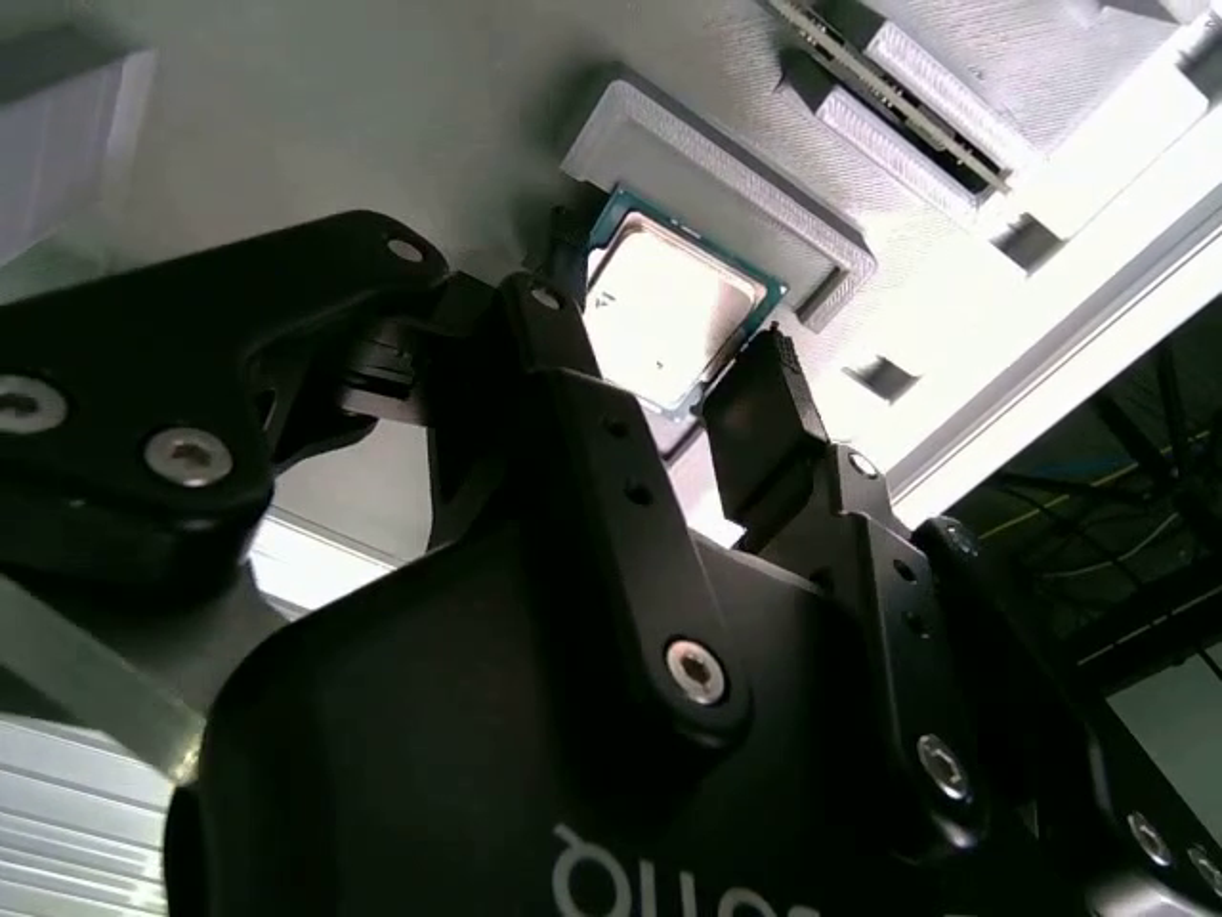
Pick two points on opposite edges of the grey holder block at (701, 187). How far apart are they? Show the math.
Actual size ≈ 5.7 cm
Opposite edges: (590, 118), (859, 285)
Size in the image = √((859 - 590)² + (285 - 118)²) = 317 px
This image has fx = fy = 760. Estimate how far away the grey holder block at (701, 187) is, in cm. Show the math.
Depth = focal length × actual size / size in the image = 760 × 5.7 / 317 = 13.7 cm
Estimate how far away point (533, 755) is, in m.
0.064
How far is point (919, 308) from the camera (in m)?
0.163
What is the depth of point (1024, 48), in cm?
12.5
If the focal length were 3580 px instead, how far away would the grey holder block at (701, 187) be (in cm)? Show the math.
Depth = focal length × actual size / size in the image = 3580 × 5.7 / 317 = 64.4 cm
